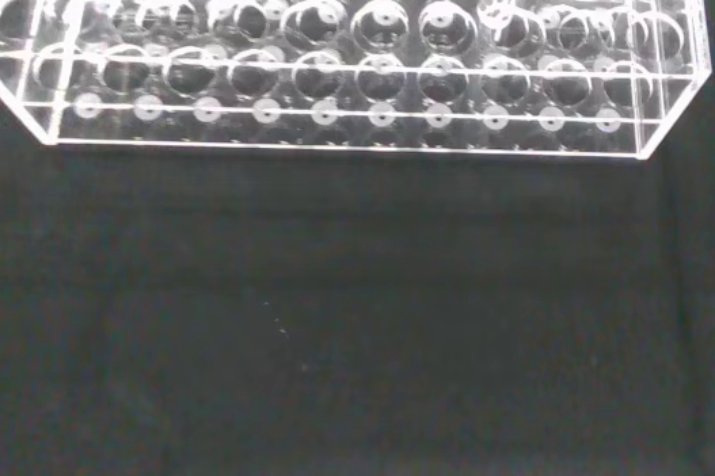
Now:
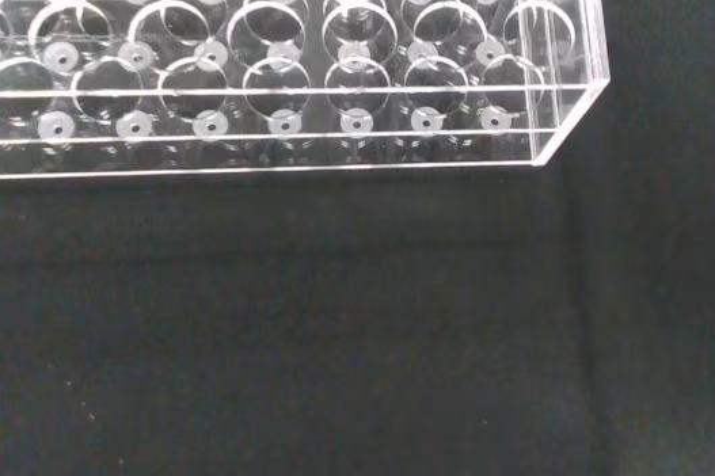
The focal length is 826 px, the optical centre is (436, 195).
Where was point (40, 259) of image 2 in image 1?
[248, 208]
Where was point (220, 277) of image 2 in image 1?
[384, 230]
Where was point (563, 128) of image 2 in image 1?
[667, 120]
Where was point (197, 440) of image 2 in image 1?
[363, 353]
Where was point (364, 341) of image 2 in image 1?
[496, 288]
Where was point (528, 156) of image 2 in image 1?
[633, 149]
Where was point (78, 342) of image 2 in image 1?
[274, 272]
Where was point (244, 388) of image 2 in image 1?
[401, 317]
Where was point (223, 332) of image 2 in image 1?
[385, 273]
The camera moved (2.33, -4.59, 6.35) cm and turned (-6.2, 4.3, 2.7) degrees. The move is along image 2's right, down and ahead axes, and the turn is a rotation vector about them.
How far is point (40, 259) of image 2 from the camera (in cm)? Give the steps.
Match in image 1: (248, 208)
Lens distortion: small
Corrected for the turn = (248, 208) rotated by (6.2, -4.3, -2.7) degrees = (179, 128)
Parallax in x = 179 - 40 = 139 px
Pixels from centre = 179 - 436 = -257 px
Depth = (focal length * move right - pixels from centre * move ahead) / parallax = (826 * 2.33 - (-257) * 6.35) / 139 = (1924.58 - (-1631.95)) / 139 = 3556.53 / 139 = 25.6 cm
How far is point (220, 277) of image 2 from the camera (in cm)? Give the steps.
Match in image 1: (384, 230)
Lens distortion: small
Corrected for the turn = (384, 230) rotated by (6.2, -4.3, -2.7) degrees = (321, 144)
Parallax in y = 144 - 277 = -133 px
Pixels from centre = 144 - 195 = -51 px
Depth = (focal length * move down - pixels from centre * move ahead) / parallax = (826 * (-4.59) - (-51) * 6.35) / (-133) = (-3791.34 - (-323.85)) / (-133) = -3467.49 / (-133) = 26.1 cm
